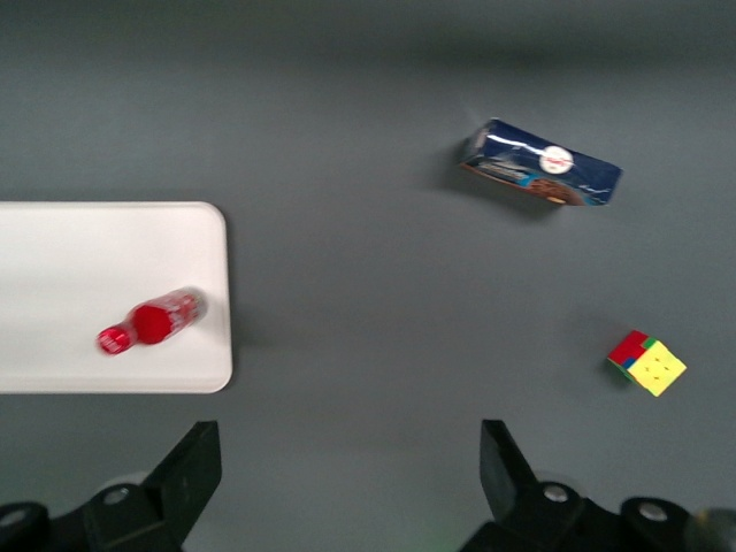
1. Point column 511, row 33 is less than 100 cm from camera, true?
yep
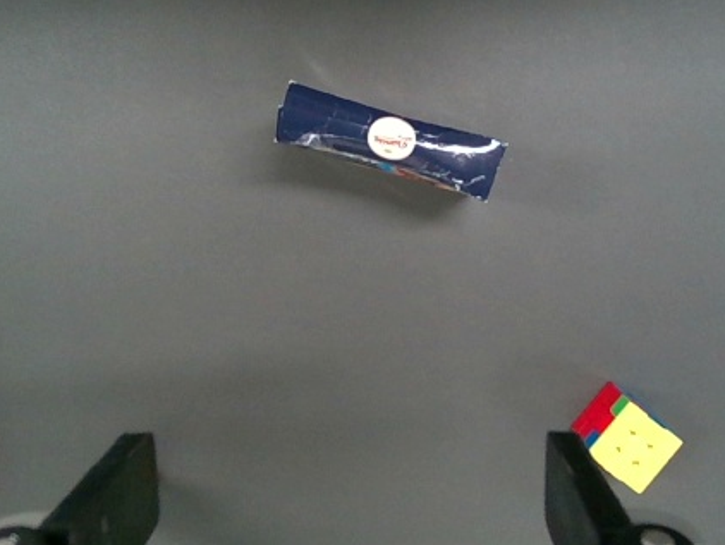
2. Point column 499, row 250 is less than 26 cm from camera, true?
nope
